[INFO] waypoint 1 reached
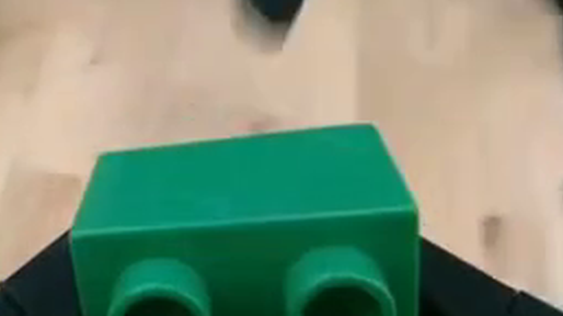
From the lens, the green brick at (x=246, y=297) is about 0.07 metres away.
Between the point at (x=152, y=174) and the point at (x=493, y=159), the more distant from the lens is the point at (x=493, y=159).
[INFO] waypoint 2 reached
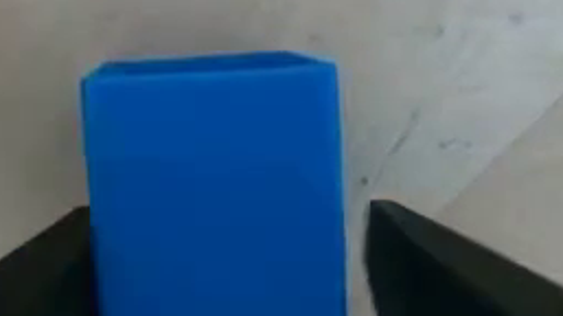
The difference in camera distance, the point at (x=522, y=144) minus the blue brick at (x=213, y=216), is 0.04 metres.
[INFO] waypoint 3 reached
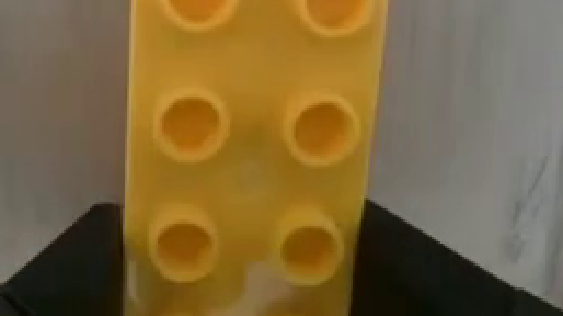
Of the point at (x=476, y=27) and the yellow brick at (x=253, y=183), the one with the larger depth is the point at (x=476, y=27).
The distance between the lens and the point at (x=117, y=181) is 0.11 metres.
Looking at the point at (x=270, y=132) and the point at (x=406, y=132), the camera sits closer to the point at (x=270, y=132).
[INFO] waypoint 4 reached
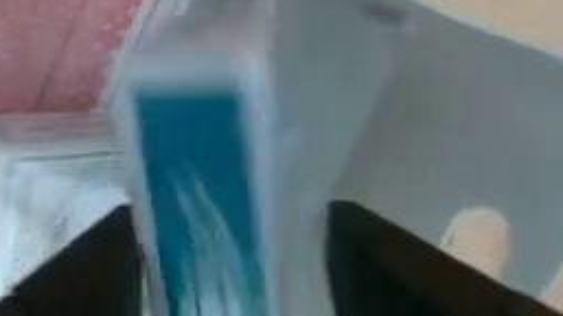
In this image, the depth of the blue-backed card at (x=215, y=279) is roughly 0.10 metres.
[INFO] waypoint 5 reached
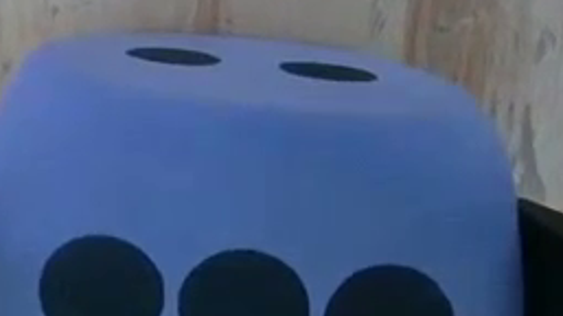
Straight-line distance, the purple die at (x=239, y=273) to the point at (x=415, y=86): 0.04 metres.
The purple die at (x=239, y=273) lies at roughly 0.09 metres from the camera.
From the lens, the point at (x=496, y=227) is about 0.10 metres away.
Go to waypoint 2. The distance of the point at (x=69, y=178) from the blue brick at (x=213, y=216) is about 0.04 metres.
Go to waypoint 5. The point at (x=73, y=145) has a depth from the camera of 0.09 metres.
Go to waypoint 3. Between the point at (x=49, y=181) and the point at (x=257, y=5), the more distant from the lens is the point at (x=49, y=181).
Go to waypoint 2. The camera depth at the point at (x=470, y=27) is 0.12 metres.
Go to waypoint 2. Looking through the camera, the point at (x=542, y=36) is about 0.12 metres away.
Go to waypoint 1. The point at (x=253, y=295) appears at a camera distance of 0.07 metres.
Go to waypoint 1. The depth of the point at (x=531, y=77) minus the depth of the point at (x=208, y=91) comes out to 0.10 metres.
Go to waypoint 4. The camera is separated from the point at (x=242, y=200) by 0.10 metres.
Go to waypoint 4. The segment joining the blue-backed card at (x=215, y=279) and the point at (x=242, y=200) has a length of 0.01 metres.
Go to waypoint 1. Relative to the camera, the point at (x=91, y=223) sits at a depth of 0.07 metres.
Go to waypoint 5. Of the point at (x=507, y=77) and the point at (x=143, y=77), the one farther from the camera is the point at (x=507, y=77).
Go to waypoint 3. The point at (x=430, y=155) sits 0.12 metres from the camera.
